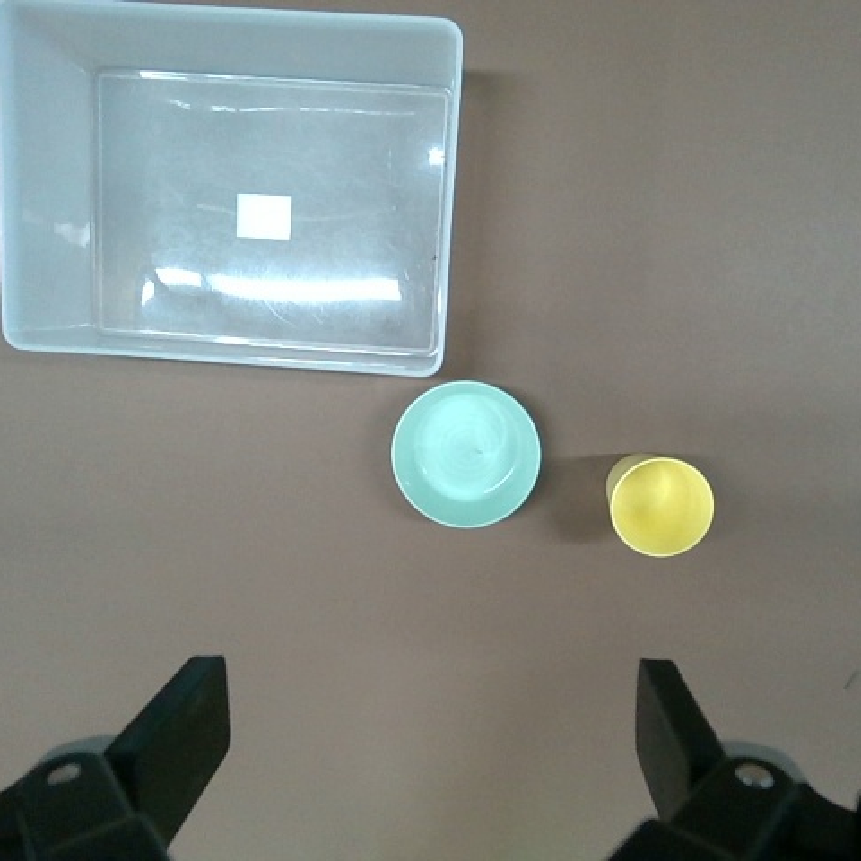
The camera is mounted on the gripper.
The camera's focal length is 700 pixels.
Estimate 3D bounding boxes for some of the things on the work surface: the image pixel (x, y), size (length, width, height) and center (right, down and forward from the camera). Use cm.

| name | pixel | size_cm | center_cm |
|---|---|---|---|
| yellow cup | [659, 506] | [7.9, 7.5, 8.0] | [17.4, 5.4, 54.6] |
| turquoise bowl | [465, 454] | [11.9, 11.7, 2.8] | [2.9, 2.0, 58.1] |

